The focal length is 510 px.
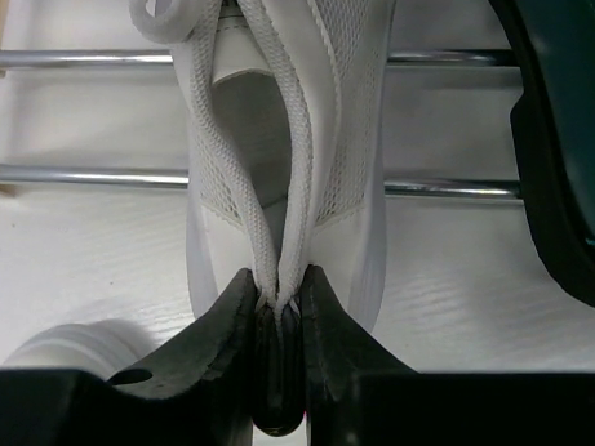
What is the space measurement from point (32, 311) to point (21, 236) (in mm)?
39

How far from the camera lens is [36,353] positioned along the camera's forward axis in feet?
0.69

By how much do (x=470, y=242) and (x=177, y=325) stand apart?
139mm

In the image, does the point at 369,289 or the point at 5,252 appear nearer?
the point at 369,289

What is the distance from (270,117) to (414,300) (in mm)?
125

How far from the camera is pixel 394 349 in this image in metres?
0.22

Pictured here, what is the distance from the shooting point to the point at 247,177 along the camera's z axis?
13.1 cm

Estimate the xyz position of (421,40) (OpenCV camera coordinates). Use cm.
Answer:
(6.1, -8.9, 24.7)

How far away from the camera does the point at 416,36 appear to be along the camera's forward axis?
0.25 metres

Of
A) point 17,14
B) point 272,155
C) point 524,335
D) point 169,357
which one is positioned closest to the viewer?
point 169,357

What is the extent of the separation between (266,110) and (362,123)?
0.03 metres

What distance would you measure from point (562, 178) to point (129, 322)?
7.60 inches

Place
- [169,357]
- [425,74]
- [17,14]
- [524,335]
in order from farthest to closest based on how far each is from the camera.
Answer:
[17,14]
[425,74]
[524,335]
[169,357]

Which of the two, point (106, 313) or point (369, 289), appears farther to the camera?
point (106, 313)

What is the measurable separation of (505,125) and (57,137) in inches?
8.79

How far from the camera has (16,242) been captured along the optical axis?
25.7cm

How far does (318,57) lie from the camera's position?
0.13 m

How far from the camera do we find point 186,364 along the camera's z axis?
3.16 inches

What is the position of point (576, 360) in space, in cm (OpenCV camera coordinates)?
(11.8, 5.8, 21.4)

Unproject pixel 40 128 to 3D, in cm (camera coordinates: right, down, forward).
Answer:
(-13.5, -5.0, 26.6)

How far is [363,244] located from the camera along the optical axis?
0.14 meters

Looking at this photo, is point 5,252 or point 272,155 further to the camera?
point 5,252

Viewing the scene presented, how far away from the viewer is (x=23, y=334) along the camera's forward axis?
0.25 m
